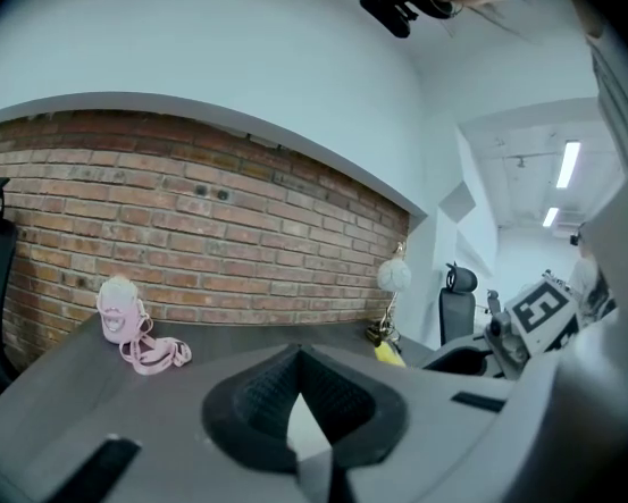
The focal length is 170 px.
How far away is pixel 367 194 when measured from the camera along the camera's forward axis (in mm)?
853

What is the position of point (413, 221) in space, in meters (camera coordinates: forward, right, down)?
(1.043, 0.654, -0.197)

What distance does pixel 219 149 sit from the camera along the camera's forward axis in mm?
489

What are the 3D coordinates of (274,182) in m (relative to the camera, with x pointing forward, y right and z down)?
(0.599, -0.144, -0.257)

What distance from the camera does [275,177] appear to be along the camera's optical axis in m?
0.60

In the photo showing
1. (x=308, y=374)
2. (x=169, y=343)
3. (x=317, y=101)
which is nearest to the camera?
(x=308, y=374)

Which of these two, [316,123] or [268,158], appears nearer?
[316,123]

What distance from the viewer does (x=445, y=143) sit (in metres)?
0.86

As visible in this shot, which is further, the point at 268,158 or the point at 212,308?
the point at 268,158

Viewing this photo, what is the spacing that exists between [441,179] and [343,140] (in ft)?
2.40

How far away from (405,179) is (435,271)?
562 millimetres

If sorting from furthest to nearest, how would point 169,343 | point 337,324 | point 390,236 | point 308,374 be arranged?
point 390,236 → point 337,324 → point 169,343 → point 308,374

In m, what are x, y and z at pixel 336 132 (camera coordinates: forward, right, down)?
(0.569, 0.089, -0.443)

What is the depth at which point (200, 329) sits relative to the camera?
0.45 metres

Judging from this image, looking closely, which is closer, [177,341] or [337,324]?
[177,341]

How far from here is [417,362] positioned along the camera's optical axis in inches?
18.99

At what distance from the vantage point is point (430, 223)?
3.080ft

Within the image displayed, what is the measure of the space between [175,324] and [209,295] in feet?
0.49

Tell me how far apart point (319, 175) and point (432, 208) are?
73.8cm

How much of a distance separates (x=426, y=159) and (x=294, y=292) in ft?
3.79

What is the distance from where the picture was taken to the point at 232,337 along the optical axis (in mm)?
458

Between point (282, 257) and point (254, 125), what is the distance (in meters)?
0.46

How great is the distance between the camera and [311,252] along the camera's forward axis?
696 mm
